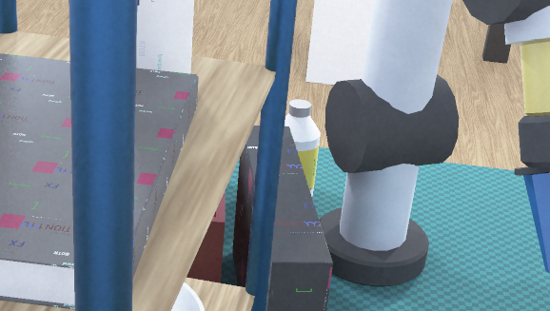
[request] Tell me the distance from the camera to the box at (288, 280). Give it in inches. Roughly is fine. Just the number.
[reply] 34
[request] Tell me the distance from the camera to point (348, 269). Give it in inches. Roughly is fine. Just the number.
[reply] 44
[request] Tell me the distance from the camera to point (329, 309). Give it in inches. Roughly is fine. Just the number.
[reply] 43
